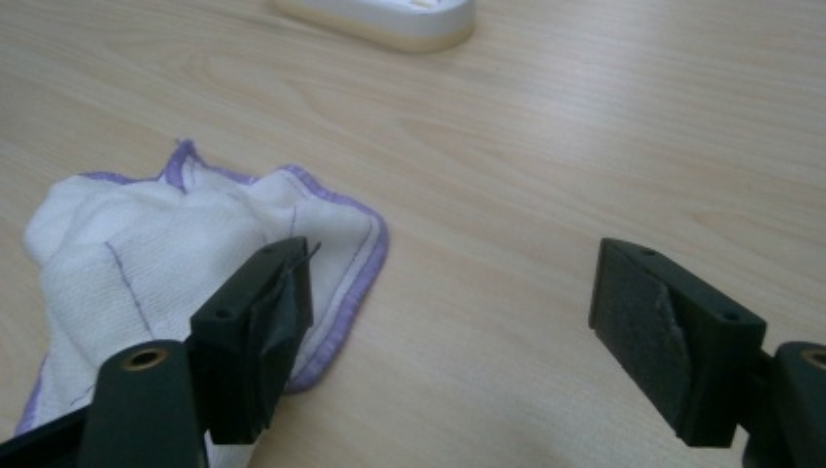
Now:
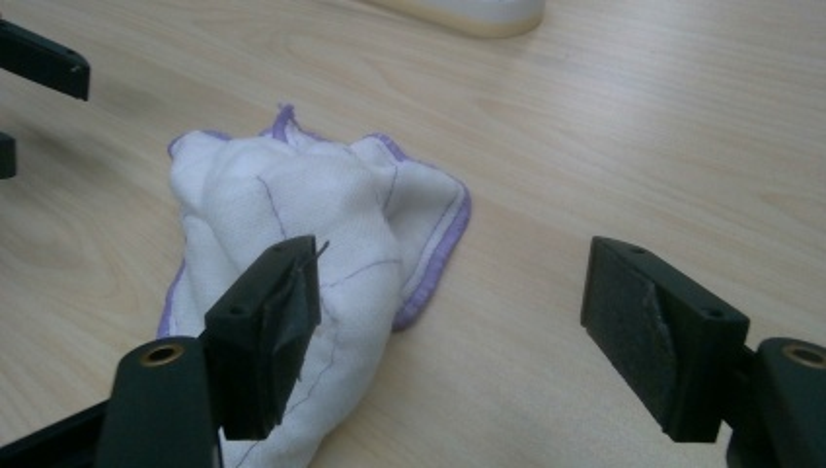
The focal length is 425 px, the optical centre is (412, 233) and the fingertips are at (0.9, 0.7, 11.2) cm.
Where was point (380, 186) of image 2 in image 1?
[276, 231]
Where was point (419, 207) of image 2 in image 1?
[329, 248]
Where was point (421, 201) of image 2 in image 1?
[329, 242]
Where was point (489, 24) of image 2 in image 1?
[419, 38]
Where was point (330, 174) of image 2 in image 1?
[200, 230]
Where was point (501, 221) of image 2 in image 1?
[421, 257]
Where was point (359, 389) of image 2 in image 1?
out of view
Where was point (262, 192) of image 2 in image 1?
[109, 260]
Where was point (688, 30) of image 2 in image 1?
[621, 38]
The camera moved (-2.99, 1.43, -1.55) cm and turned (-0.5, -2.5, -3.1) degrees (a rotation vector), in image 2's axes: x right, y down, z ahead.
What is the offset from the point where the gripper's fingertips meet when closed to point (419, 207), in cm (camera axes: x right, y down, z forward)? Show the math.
Same point in image 1: (329, 248)
Lens distortion: small
With the camera's turn undone = (329, 248) rotated by (0.5, 2.5, 3.1) degrees = (348, 240)
Shift in x = 348 − 419 = -71 px
Pixels from centre = 348 − 412 = -64 px
Depth = (focal length × move right − pixels from centre × move ahead) / shift = (425 × (-2.99) − (-64) × (-1.55)) / (-71) = (-1270.75 − 99.2) / (-71) = -1369.95 / (-71) = 19.3 cm
Right of the camera = (x − centre x) × depth / focal length = (419 − 412) × 19.3 / 425 = 0.3 cm
Down from the camera = (y − centre y) × depth / focal length = (207 − 233) × 19.3 / 425 = -1.2 cm
From the fingertips = (right, down, depth) − fingertips = (0.3, -1.2, 19.3) − (0.9, 0.7, 11.2) = (-0.6, -1.9, 8.1) cm
If I closed now, would that point be between the fingertips? no
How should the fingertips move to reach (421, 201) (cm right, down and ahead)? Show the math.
Same point in image 1: (329, 242)
Lens distortion: small
With the camera's turn undone = (329, 242) rotated by (0.5, 2.5, 3.1) degrees = (348, 234)
Shift in x = 348 − 421 = -73 px
Pixels from centre = 348 − 412 = -64 px
Depth = (focal length × move right − pixels from centre × move ahead) / shift = (425 × (-2.99) − (-64) × (-1.55)) / (-73) = (-1270.75 − 99.2) / (-73) = -1369.95 / (-73) = 18.8 cm
Right of the camera = (x − centre x) × depth / focal length = (421 − 412) × 18.8 / 425 = 0.4 cm
Down from the camera = (y − centre y) × depth / focal length = (201 − 233) × 18.8 / 425 = -1.4 cm
From the fingertips = (right, down, depth) − fingertips = (0.4, -1.4, 18.8) − (0.9, 0.7, 11.2) = (-0.5, -2.1, 7.6) cm
If I closed now, would that point be between the fingertips? no
